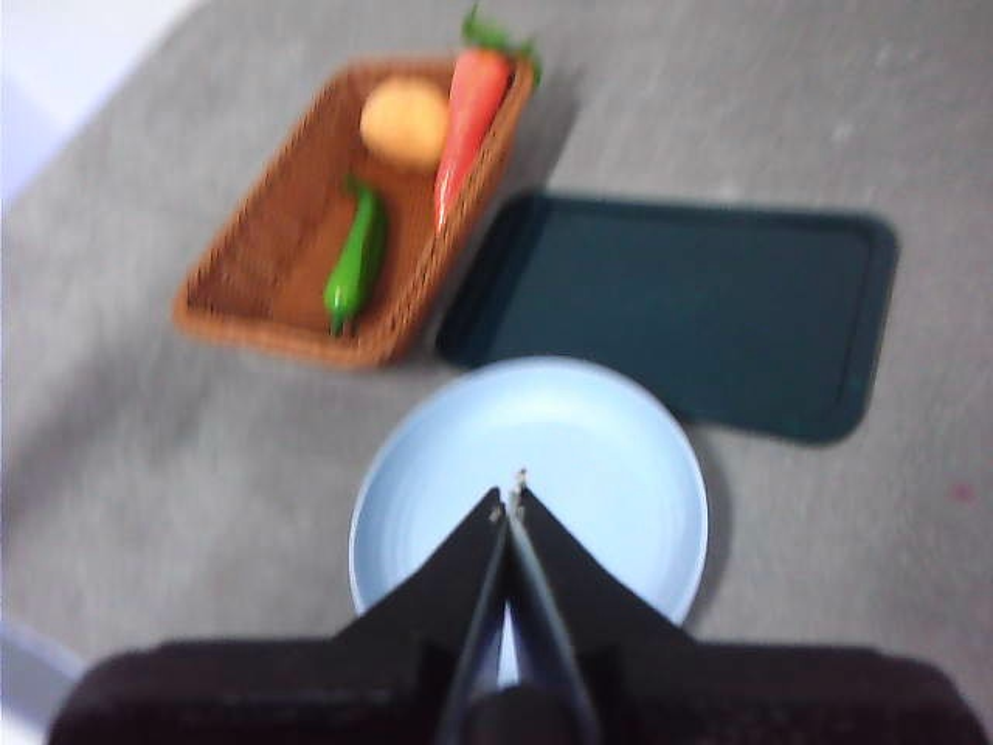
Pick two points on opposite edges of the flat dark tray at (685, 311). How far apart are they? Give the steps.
True size ≈ 27.1 cm
Edges: (474, 256), (882, 338)
Size in the image = √((882 - 474)² + (338 - 256)²) = 416 px
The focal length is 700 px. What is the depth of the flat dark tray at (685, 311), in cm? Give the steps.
Distance from the camera = focal length · true size / size in the image = 700 · 27.1 / 416 = 45.6 cm
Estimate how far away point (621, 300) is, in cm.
45.8
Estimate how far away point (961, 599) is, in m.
0.32
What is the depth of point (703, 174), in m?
0.50
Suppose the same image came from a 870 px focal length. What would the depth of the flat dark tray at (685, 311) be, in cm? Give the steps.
Distance from the camera = focal length · true size / size in the image = 870 · 27.1 / 416 = 56.7 cm
